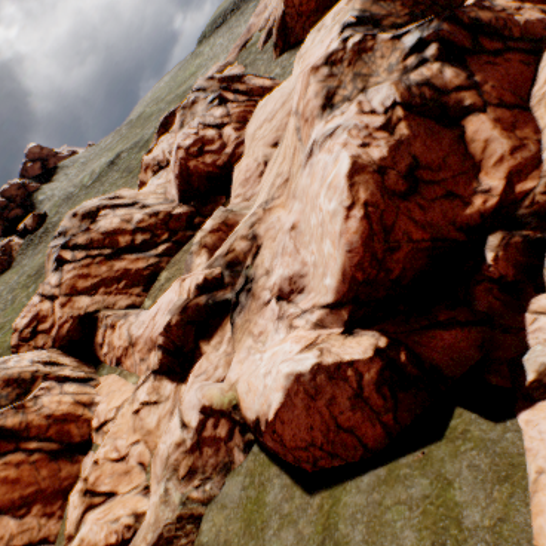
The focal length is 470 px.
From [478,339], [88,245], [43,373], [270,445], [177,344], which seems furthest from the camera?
[88,245]

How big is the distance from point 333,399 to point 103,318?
22.2 metres

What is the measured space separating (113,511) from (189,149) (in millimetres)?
26314

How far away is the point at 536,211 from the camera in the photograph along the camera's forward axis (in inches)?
516

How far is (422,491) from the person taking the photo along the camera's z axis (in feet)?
38.1

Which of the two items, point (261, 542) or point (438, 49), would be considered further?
point (438, 49)

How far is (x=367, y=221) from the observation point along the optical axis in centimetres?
1337

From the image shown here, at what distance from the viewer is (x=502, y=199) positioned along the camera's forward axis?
44.6 ft

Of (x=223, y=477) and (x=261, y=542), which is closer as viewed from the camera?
(x=261, y=542)

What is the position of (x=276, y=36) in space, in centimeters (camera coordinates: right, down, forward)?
(27, -2419, 5021)

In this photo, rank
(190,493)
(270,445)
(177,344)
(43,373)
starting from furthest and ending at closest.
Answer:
(43,373) > (177,344) > (190,493) > (270,445)

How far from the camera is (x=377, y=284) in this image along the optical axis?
47.2 ft

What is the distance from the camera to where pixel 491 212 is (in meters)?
13.7

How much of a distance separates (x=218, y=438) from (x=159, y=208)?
2342 cm

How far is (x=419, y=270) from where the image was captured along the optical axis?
46.7 feet

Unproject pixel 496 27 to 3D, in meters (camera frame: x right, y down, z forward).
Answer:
(7.71, -8.47, 17.19)

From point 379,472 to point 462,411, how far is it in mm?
2757

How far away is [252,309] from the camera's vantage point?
1999cm

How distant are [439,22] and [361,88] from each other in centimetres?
319

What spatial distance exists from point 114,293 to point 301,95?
783 inches

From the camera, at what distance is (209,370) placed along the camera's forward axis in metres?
20.0

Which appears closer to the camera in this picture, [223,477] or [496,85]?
[496,85]

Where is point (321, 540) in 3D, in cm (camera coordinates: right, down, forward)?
(129, 729, 1256)
